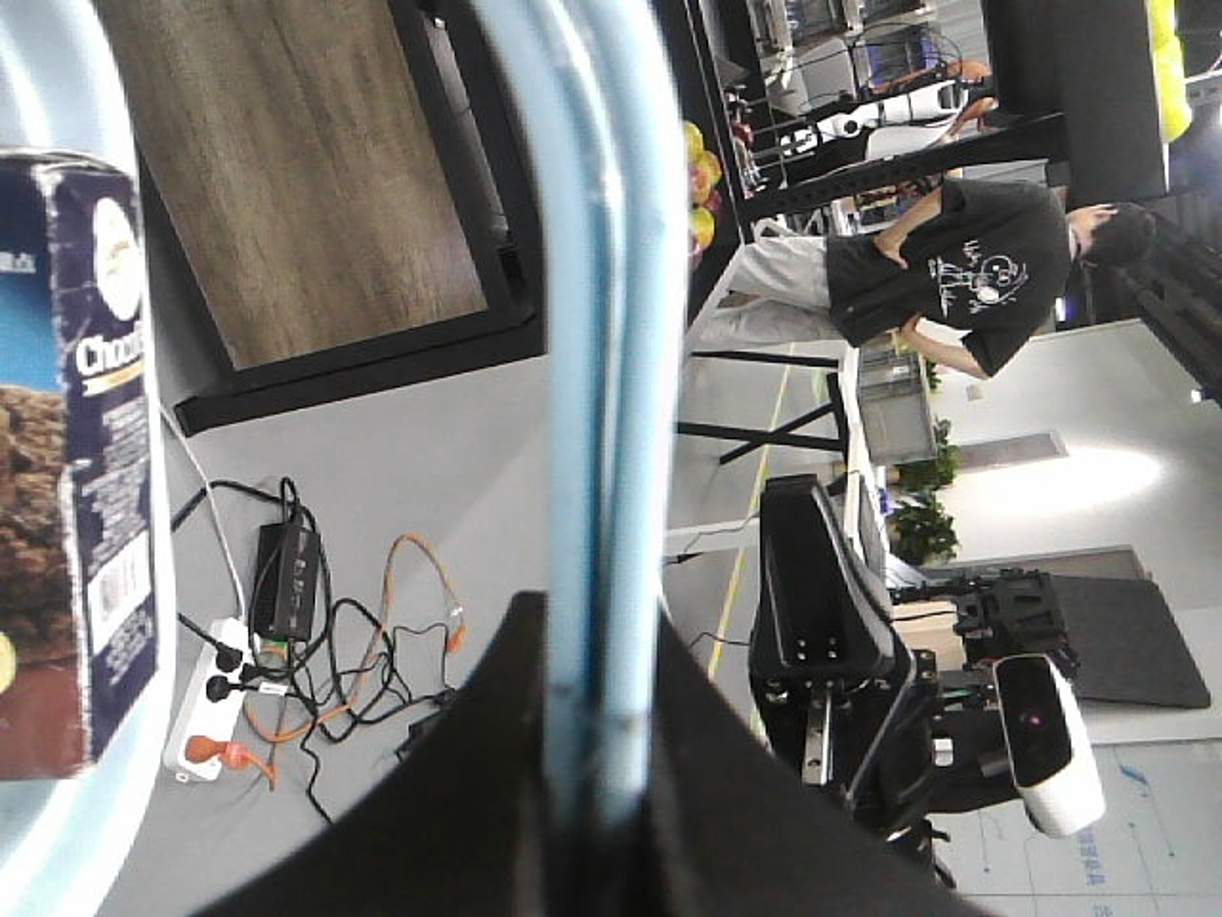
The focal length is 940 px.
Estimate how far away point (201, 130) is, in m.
1.178
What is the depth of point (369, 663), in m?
1.687
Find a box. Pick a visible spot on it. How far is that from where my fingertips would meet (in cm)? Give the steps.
Where the fingertips would meet: at (590, 652), depth ≈ 12.0 cm
Box: at (79, 621), depth ≈ 21.4 cm
Forward = object depth - fingertip depth = 21.4 - 12.0 = 9.4 cm
Right of the fingertips ≈ -11.5 cm
Down from the fingertips ≈ 1.6 cm
Straight-line distance = √(forward² + right² + down²) = √(9.4² + (-11.5)² + 1.6²) = 14.9 cm
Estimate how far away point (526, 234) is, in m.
1.130
